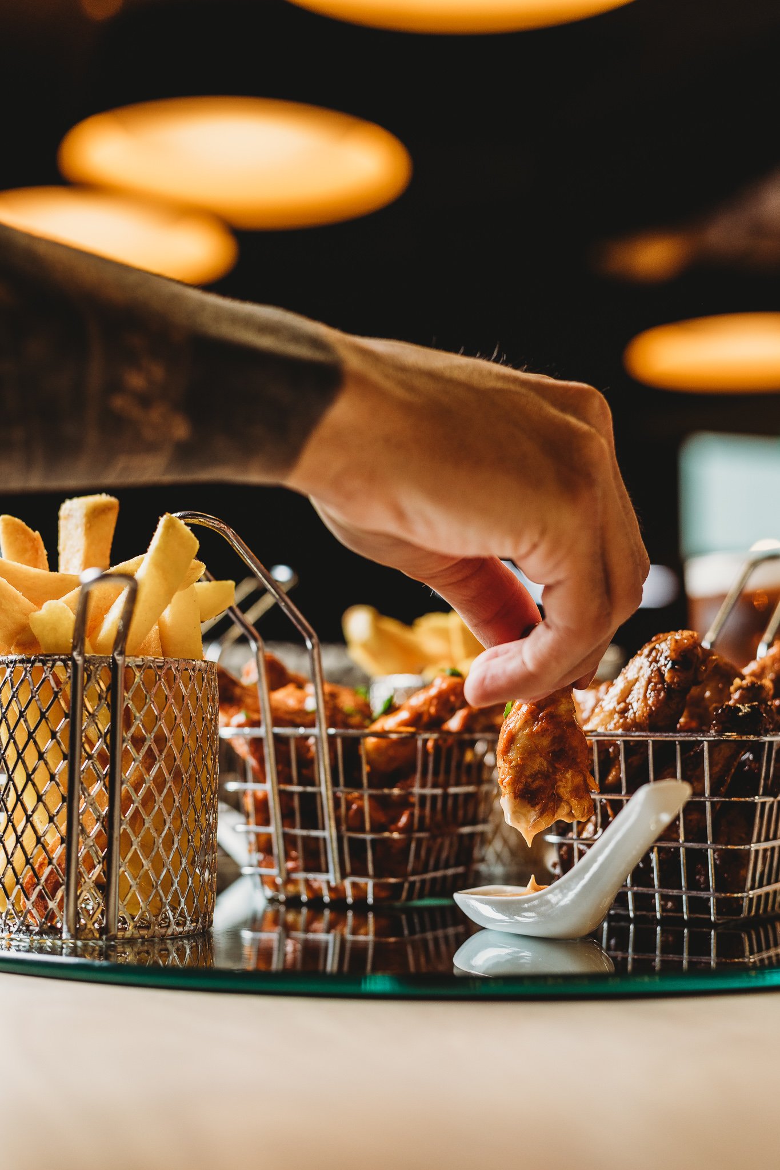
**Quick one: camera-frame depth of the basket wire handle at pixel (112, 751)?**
0.549 meters

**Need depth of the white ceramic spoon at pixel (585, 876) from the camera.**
0.541 meters

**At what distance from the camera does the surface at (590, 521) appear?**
0.499 meters

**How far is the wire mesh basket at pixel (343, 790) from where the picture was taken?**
0.709 meters

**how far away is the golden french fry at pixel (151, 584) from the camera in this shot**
0.575 meters

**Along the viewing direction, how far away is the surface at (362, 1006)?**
0.469 meters

